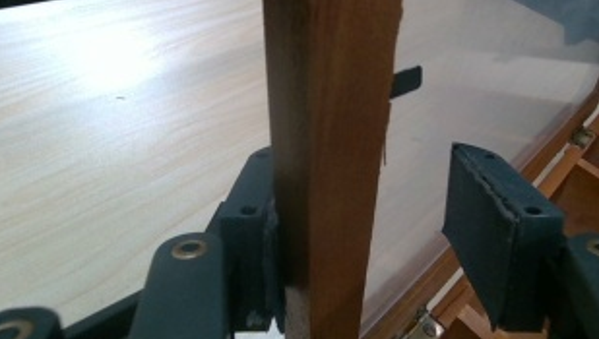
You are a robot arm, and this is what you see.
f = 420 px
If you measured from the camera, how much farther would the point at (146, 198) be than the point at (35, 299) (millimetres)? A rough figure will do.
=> ~41 mm
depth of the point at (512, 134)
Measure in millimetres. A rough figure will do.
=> ~155 mm
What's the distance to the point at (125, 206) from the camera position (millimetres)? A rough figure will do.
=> ~216 mm
